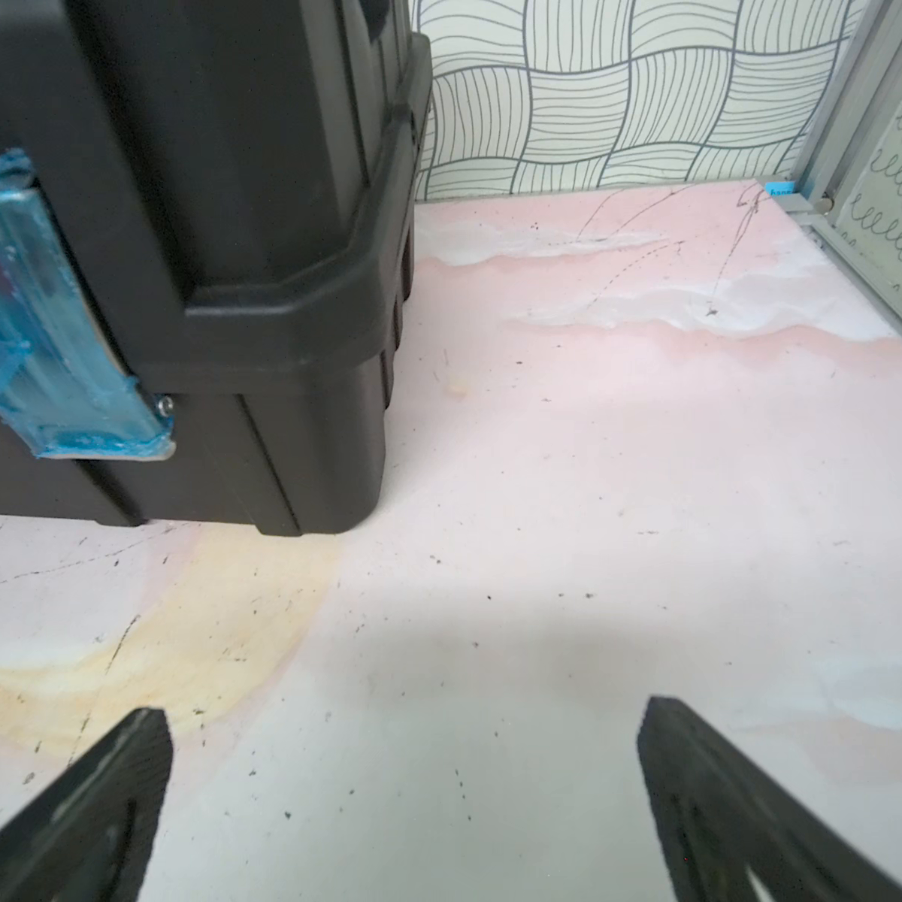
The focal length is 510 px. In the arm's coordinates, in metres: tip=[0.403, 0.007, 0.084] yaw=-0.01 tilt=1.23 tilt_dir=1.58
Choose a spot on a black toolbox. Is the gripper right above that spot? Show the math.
Black toolbox: pixel (219, 129)
Where the gripper would land: (417, 811)
Error right in the image ≈ -0.029 m
Error up in the image ≈ 0.072 m
Image right, in the arm's axes = (cos(yaw), sin(yaw)) = (cos(-0.01), sin(-0.01)) = (1.000, -0.010)
Image up, in the arm's axes = (-sin(yaw), cos(yaw)) = (0.010, 1.000)
Move = error right × image right + error up × image up = -0.029 × (1.000, -0.010) + 0.072 × (0.010, 1.000) = (-0.028, 0.072) m
Goal = tip + move = (0.403, 0.007) + (-0.028, 0.072) = (0.375, 0.079) m
Length of the move = √((-0.028)² + 0.072²) = 0.077 m
Lined up (within 0.02 m)? 0.077 ≥ 0.02, so no
